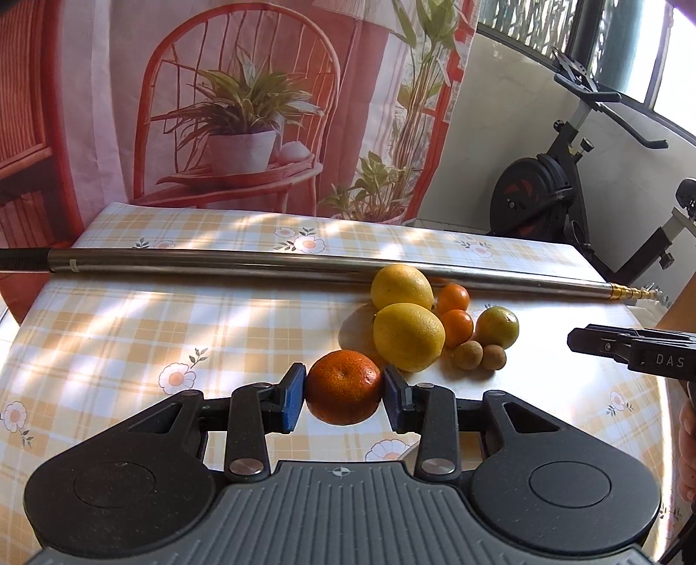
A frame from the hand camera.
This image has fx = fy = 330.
Query: What's the distance from my viewpoint to the exercise bike at pixel (x=537, y=201)? [mm]
Result: 1105 mm.
Query: How wide does the hand have to open to take the large lemon at pixel (x=407, y=332)? [mm]
Result: 60 mm.
Query: I'm trying to figure out if the orange at pixel (x=344, y=383) or the large lemon at pixel (x=407, y=332) is closer to the camera. Which?
Result: The orange.
Query: Tell me the distance between the camera and the small brown fruit at pixel (x=494, y=360). [mm]
Result: 287 mm.
Query: Find the real distance, not the image one, between the exercise bike at pixel (x=537, y=201) and the small brown fruit at pixel (x=494, y=360). [mm]
Result: 1130 mm.
